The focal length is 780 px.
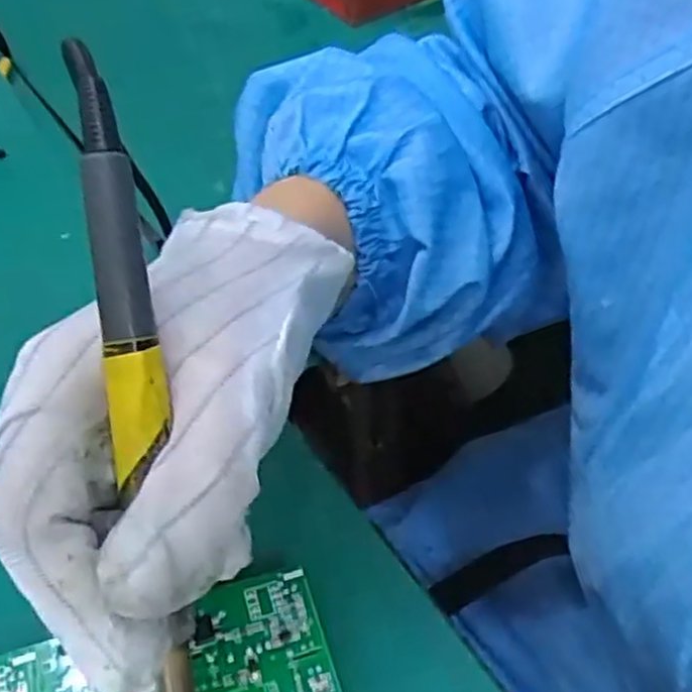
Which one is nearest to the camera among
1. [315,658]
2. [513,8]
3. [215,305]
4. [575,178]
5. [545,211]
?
[215,305]

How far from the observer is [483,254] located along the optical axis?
0.976 ft

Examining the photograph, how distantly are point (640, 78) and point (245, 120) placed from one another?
16.8 cm

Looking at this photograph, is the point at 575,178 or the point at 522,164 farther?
the point at 522,164

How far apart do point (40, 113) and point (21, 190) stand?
7.1 cm

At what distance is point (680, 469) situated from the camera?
0.809 ft

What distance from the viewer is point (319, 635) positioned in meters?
0.246

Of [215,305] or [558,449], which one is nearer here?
[215,305]

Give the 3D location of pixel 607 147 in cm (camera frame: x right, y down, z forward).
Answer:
(8.6, -6.5, 25.3)

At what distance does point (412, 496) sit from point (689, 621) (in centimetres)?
29.4

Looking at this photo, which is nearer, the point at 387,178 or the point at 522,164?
the point at 387,178

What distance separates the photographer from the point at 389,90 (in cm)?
29.6

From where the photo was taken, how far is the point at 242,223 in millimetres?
236

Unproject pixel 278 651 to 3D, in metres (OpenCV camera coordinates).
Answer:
(-0.020, 0.093, 0.241)

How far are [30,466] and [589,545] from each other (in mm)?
209

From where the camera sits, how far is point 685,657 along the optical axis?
252 millimetres

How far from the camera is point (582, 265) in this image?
0.921ft

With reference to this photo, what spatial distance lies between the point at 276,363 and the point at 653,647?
17.2cm

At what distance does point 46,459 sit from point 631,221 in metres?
0.197

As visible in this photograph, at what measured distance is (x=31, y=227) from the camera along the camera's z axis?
0.411m

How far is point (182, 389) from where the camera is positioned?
199 millimetres

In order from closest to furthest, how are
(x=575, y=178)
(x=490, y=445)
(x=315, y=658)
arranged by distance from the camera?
(x=315, y=658) → (x=575, y=178) → (x=490, y=445)

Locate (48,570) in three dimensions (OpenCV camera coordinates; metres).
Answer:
(-0.068, 0.051, 0.182)
